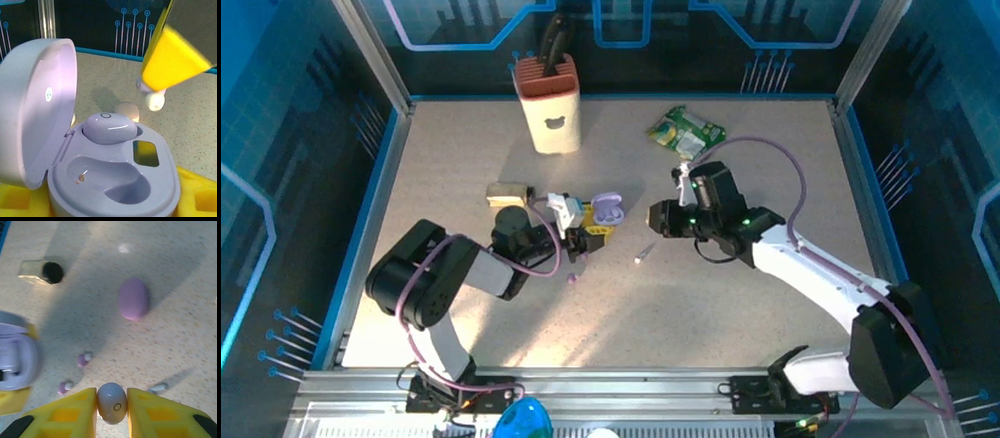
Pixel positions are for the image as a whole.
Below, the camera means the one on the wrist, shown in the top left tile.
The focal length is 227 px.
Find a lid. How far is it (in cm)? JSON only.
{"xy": [30, 109], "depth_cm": 6.9}
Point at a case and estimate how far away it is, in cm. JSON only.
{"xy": [163, 187], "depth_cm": 6.1}
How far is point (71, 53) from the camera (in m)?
0.088
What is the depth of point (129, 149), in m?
0.078
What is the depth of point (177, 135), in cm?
35.8
